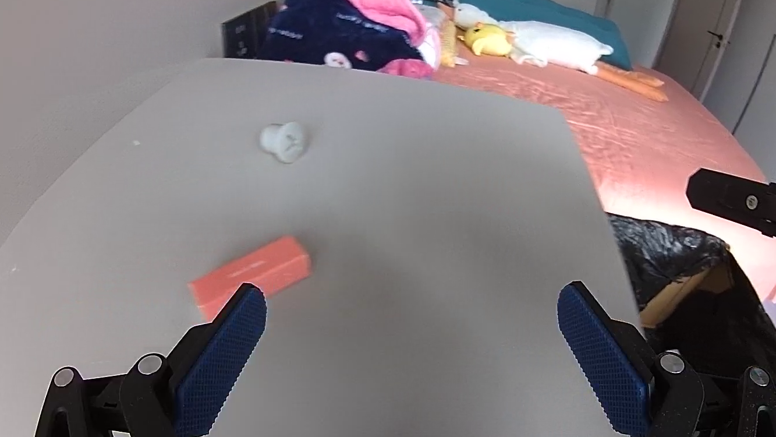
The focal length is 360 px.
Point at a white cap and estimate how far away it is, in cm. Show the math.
Location: (285, 140)
Edge pixels: (282, 123), (282, 163)
Apparent span = 163 − 123 = 40 px
Real span ≈ 3.0 cm
Depth = focal length × real span / apparent span = 360 × 3.0 / 40 = 27.0 cm
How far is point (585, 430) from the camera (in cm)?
14.2
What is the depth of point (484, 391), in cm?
15.8
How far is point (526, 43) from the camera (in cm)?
142.6
